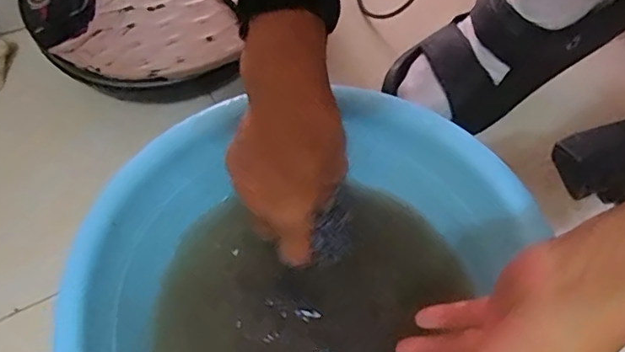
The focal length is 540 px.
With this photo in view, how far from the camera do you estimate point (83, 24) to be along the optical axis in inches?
19.10

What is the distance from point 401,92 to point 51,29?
1.108ft

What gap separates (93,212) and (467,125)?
1.193ft

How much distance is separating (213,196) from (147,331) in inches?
4.75

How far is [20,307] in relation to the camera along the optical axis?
47.2cm

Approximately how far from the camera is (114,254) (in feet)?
1.24

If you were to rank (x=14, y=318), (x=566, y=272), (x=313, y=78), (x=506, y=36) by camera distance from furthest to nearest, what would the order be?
(x=506, y=36), (x=14, y=318), (x=313, y=78), (x=566, y=272)

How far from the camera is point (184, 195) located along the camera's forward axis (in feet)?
1.41

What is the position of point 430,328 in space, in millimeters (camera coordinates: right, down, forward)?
(82, 106, 375)

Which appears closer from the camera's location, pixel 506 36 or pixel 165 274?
pixel 165 274

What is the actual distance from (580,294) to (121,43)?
0.41 metres

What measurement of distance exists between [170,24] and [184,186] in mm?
156

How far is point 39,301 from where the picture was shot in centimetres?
47.6

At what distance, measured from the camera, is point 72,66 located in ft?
1.60

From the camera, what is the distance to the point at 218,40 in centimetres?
48.5

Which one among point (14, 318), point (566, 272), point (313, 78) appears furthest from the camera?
point (14, 318)

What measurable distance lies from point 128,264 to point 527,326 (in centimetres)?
27.3

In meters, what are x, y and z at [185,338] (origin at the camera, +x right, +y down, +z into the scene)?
(-0.100, 0.128, 0.415)

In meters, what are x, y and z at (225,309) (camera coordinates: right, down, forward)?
(-0.072, 0.110, 0.435)

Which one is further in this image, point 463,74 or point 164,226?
point 463,74

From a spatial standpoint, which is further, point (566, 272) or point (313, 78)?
point (313, 78)

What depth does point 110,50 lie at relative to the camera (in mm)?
478

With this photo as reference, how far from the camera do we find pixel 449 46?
54.8 cm
